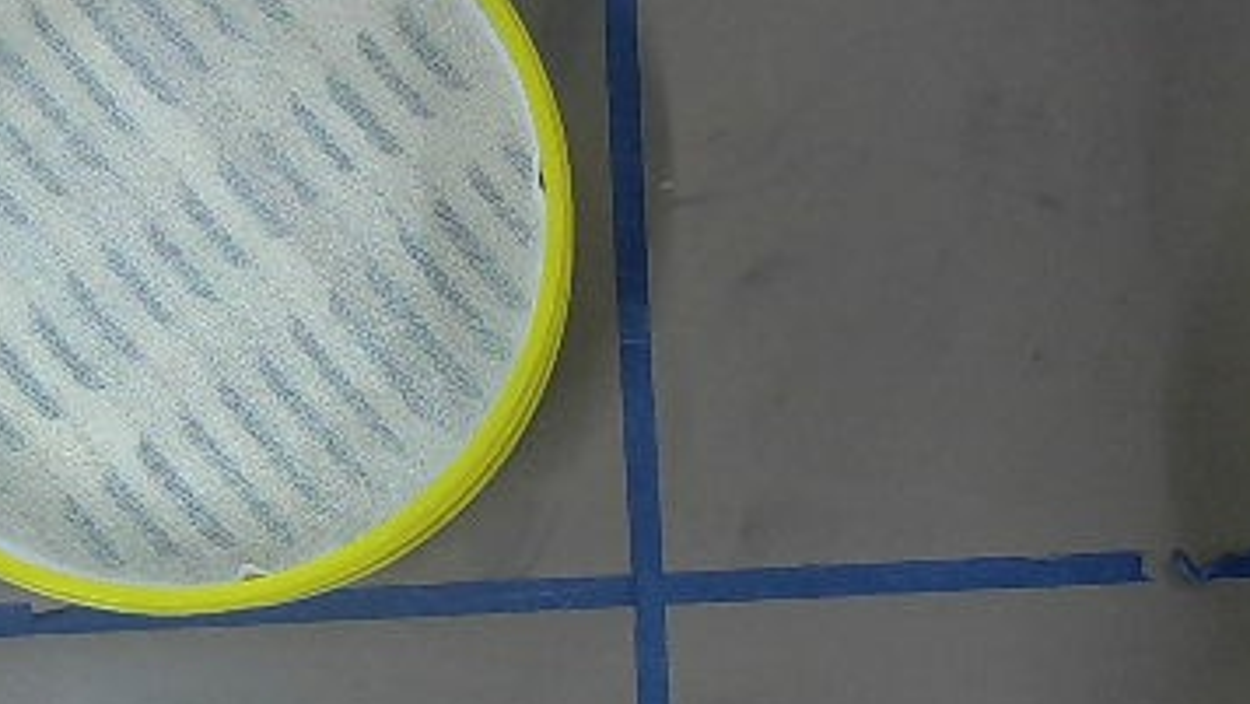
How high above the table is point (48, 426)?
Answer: 2.1 centimeters
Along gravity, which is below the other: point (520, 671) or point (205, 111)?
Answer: point (520, 671)
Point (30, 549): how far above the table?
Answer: 3.9 centimeters
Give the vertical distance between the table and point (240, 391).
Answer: 1.9 centimeters
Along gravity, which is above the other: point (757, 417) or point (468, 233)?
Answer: point (468, 233)
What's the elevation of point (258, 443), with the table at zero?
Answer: 1.9 centimeters
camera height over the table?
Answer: 50.1 centimeters
